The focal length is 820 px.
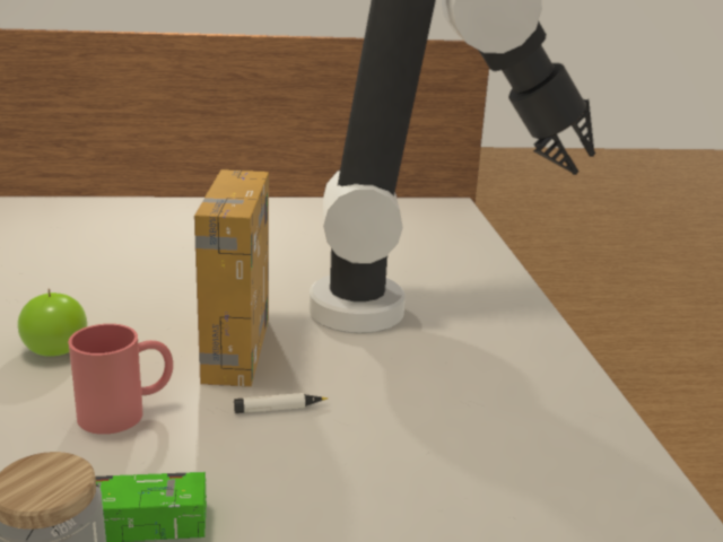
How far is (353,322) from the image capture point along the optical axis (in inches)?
42.57

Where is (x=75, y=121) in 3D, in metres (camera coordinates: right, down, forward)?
(-0.521, -0.272, 1.489)

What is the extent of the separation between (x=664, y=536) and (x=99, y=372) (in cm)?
56.2

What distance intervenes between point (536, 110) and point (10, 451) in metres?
0.704

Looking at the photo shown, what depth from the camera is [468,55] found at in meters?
1.533

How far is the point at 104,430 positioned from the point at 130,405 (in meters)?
0.036

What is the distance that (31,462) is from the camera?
60.3 centimetres

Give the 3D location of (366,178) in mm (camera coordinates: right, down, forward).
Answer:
(6, -115, 1033)

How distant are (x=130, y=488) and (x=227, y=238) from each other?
11.16 inches

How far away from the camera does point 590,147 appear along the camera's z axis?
1.074m

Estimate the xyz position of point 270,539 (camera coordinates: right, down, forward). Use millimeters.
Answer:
(-80, 237, 726)

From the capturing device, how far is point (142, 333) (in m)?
1.063

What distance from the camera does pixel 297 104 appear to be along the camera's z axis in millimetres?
1529

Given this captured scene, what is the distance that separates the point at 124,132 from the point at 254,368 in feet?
2.351

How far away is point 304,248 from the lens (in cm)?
135.8

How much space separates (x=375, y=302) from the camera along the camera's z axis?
1102mm

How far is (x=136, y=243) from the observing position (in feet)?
4.418

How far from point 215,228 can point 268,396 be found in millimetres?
194
